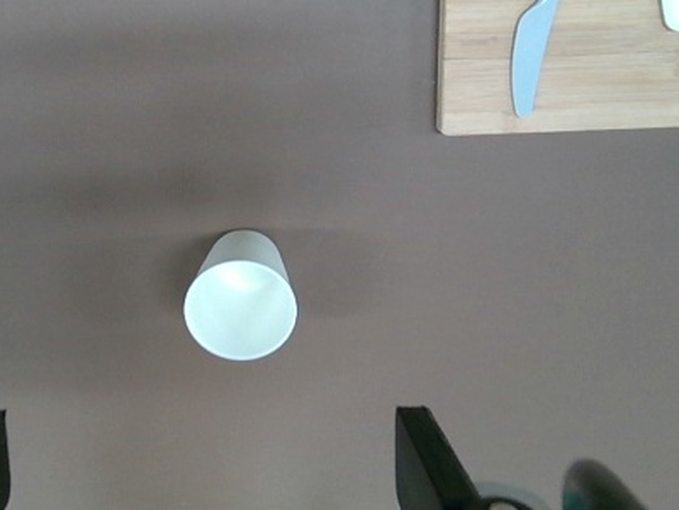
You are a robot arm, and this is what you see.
how should the end effector move to reach the wooden cutting board seen at column 581, row 94, relative to itself
No need to be exact. Write numbers in words. Right by twenty-five centimetres, up by eight centimetres, forward by thirty-one centimetres
